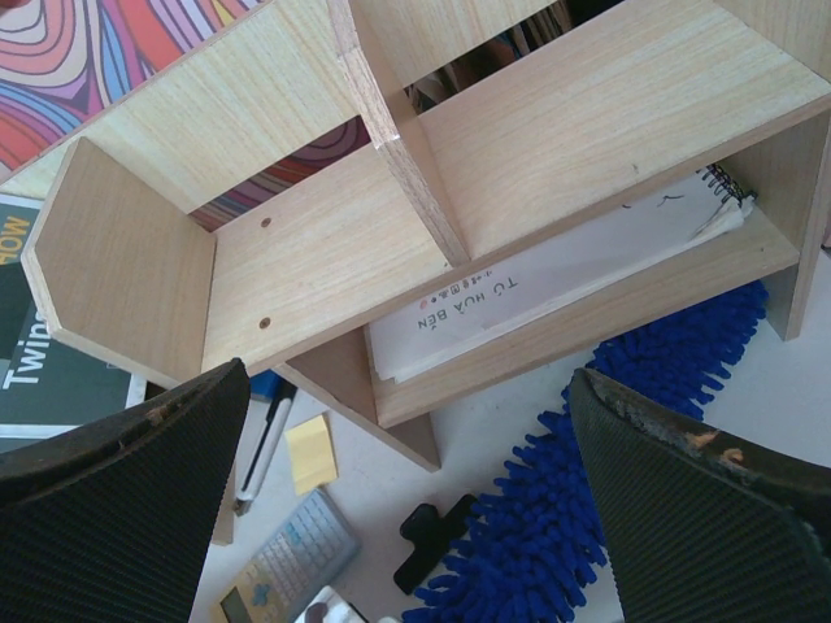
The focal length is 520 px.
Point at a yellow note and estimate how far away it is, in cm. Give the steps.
Location: (309, 441)
Opposite edges: (304, 423), (317, 485)
Span in pixels = sqrt((317 - 304)**2 + (485 - 423)**2) = 63 px
Actual span ~ 7.3 cm
Distance from the camera = focal length * actual span / span in pixels = 520 * 7.3 / 63 = 60.3 cm
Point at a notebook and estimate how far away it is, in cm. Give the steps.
Location: (703, 207)
Opposite edges: (374, 357), (740, 188)
Span in pixels = sqrt((740 - 374)**2 + (357 - 188)**2) = 403 px
Actual span ~ 29.0 cm
Distance from the camera = focal length * actual span / span in pixels = 520 * 29.0 / 403 = 37.4 cm
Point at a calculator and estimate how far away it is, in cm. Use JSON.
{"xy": [313, 545], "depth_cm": 49.1}
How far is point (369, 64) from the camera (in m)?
0.212
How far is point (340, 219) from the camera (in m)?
0.341
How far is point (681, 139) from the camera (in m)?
0.252
